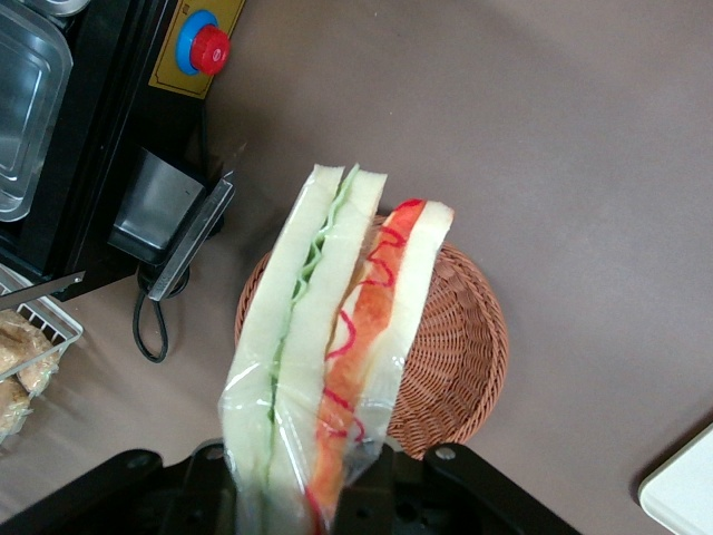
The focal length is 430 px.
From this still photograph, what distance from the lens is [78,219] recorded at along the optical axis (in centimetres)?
39.3

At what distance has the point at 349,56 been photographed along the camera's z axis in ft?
1.434

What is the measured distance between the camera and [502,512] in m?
0.090

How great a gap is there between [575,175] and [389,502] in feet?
1.408

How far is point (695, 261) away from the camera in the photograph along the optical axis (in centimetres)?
43.5

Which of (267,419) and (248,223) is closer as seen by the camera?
(267,419)

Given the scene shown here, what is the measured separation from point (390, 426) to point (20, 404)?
0.486 meters

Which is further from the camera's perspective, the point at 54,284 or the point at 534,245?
the point at 534,245

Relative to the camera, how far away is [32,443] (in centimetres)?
64.9

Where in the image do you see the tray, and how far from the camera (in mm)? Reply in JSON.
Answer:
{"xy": [685, 492], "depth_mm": 498}

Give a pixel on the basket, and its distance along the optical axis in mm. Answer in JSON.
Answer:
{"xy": [464, 357], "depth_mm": 488}

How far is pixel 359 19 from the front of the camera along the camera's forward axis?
0.427 meters

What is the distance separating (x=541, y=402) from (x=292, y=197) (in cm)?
37.3

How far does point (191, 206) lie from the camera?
1.471 ft

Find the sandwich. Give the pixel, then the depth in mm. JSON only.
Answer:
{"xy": [334, 357], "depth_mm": 111}

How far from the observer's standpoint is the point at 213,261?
521mm

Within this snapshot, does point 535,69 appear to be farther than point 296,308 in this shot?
Yes

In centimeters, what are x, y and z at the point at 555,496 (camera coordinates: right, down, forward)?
(24.3, 27.6, 53.1)

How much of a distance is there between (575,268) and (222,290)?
40.4 cm

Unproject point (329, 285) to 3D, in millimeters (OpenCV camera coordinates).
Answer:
(-8, 3, 120)
